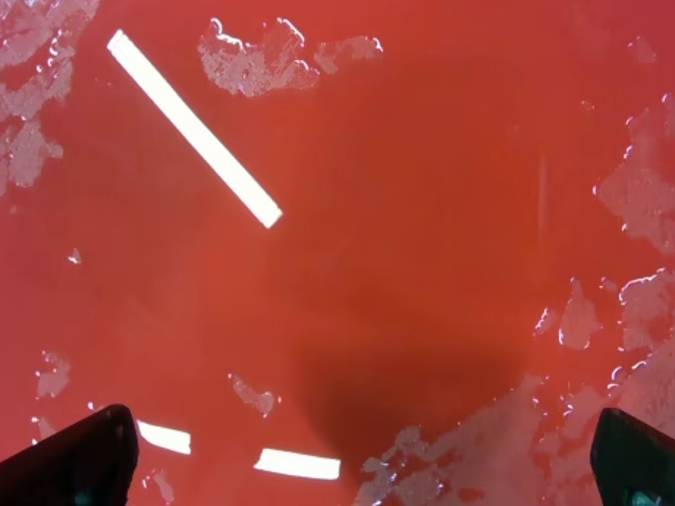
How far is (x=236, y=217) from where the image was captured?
13.3 centimetres

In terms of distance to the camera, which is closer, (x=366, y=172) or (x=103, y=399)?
(x=366, y=172)

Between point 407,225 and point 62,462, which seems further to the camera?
point 407,225

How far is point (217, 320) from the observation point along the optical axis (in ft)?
0.456

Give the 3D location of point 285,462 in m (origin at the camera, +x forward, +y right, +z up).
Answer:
(0.139, -0.015, -0.061)

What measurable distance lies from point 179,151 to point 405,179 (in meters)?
0.064

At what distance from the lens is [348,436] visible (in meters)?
0.132

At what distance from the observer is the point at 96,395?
6.11 inches

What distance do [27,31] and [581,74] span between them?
0.505ft

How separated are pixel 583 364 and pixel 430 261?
0.045m

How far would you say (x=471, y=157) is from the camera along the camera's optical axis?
114 mm

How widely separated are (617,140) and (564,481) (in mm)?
85

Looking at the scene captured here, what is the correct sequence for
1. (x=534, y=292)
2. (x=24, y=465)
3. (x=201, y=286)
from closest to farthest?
(x=24, y=465), (x=534, y=292), (x=201, y=286)

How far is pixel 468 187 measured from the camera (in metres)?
0.115

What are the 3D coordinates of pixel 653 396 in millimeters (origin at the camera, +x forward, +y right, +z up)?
(109, 76, -34)

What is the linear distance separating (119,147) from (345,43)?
72 mm

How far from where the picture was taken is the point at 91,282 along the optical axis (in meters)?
0.150

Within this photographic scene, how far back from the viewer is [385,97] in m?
0.118

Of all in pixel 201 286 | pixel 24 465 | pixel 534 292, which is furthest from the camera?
pixel 201 286

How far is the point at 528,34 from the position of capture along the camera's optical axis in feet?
0.350

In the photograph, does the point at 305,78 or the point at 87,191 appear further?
the point at 87,191

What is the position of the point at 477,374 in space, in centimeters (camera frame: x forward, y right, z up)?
(12.0, 3.6, -3.1)

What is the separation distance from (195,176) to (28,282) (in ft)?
0.230
